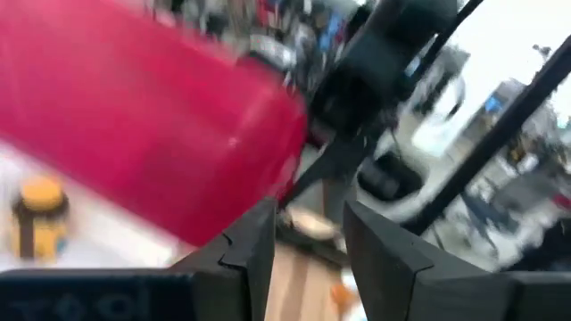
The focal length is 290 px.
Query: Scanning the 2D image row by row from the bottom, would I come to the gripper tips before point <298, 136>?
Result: yes
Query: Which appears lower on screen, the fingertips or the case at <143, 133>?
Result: the fingertips
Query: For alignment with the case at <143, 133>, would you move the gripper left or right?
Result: left
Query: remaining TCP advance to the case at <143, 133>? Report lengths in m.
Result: 0.017 m
